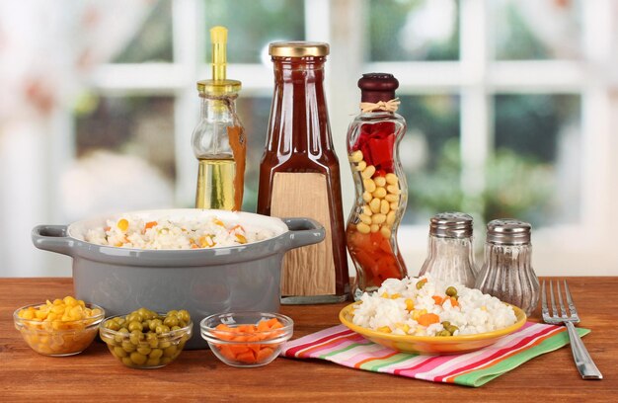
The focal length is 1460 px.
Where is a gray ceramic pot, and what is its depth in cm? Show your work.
Position in the image: (181, 267)
Edges: (37, 247), (323, 237)
Size in the image = sqrt((323 - 37)^2 + (247 - 237)^2) = 286 px
Real size: about 25.1 cm
Depth = focal length * real size / size in the image = 1460 * 25.1 / 286 = 128.1 cm
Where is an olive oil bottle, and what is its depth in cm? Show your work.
Position in the image: (219, 135)
Edges: (217, 27), (219, 208)
Size in the image = sqrt((219 - 217)^2 + (208 - 27)^2) = 181 px
Real size: about 17.9 cm
Depth = focal length * real size / size in the image = 1460 * 17.9 / 181 = 144.4 cm
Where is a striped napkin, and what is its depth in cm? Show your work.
Position in the image: (429, 366)
Edges: (281, 355), (589, 331)
Size in the image = sqrt((589 - 281)^2 + (355 - 331)^2) = 309 px
Real size: about 26.5 cm
Depth = focal length * real size / size in the image = 1460 * 26.5 / 309 = 125.2 cm
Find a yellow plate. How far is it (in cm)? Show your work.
Position in the image: (431, 340)
Edges: (339, 318), (518, 328)
Size in the image = sqrt((518 - 339)^2 + (328 - 318)^2) = 179 px
Real size: about 15.2 cm
Depth = focal length * real size / size in the image = 1460 * 15.2 / 179 = 124.0 cm
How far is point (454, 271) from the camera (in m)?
1.406
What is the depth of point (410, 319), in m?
1.254
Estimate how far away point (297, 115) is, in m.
1.451
